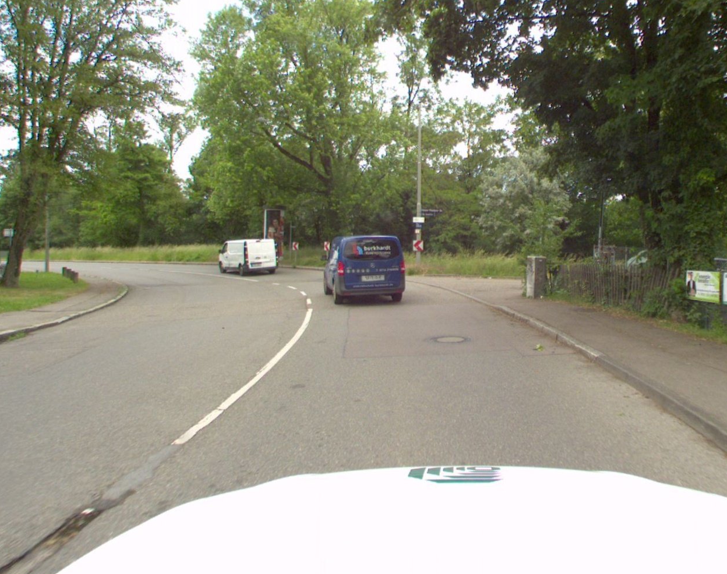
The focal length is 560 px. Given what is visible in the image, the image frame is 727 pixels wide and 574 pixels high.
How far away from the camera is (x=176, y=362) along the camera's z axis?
817cm

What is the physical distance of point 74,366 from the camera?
8537 millimetres

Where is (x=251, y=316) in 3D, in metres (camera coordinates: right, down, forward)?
(-2.47, 0.66, 13.67)

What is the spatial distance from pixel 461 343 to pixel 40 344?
7.50 metres

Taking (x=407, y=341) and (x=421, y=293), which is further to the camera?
(x=421, y=293)

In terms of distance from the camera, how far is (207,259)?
46.8m

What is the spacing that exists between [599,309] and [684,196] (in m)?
2.73

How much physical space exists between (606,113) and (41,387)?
10.4 metres

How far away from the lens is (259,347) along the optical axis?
30.1 ft

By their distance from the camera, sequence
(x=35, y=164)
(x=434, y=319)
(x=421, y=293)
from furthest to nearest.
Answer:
(x=35, y=164) → (x=421, y=293) → (x=434, y=319)

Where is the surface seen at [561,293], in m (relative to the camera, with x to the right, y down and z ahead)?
(4.98, 0.15, 13.54)

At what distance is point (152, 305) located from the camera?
722 inches

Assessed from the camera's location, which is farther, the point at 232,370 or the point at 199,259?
the point at 199,259

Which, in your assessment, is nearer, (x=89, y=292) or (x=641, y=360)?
(x=641, y=360)

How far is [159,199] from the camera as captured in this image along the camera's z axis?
2390 inches

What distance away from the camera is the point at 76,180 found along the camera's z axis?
25.4 m

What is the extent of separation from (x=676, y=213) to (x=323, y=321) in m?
7.15

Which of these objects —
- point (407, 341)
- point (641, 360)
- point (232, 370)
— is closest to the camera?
point (641, 360)

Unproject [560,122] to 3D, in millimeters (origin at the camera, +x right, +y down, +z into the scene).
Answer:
(4511, -3703, 12165)

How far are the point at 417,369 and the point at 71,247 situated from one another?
69840 millimetres

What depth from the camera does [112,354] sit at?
9.31 m

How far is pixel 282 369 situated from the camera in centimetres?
738

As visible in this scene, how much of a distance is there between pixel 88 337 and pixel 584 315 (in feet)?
30.9
